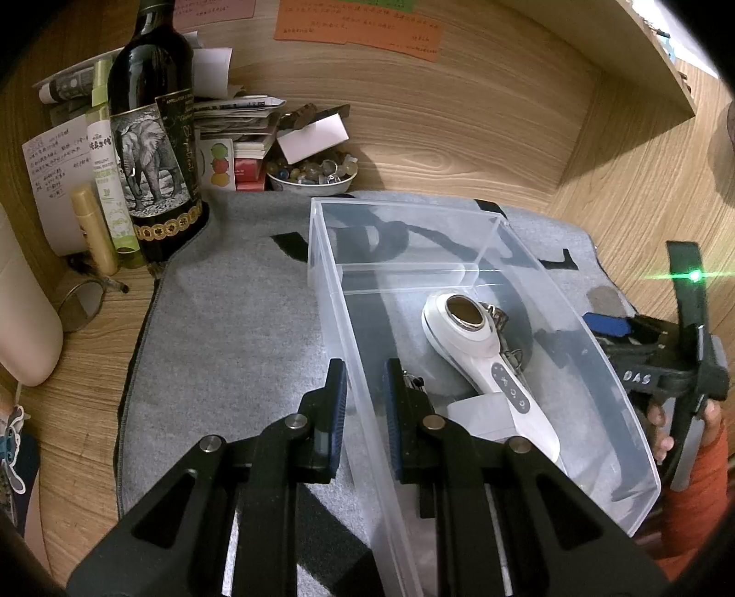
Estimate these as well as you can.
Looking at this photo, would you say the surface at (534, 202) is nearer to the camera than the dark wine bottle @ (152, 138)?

no

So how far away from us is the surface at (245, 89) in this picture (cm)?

25.2 cm

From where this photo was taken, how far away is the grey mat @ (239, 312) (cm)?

19.3 cm

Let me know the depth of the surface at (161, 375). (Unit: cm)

14.5 cm

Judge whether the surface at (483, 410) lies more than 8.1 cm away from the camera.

yes

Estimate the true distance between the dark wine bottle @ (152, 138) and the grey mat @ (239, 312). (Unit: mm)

145 mm

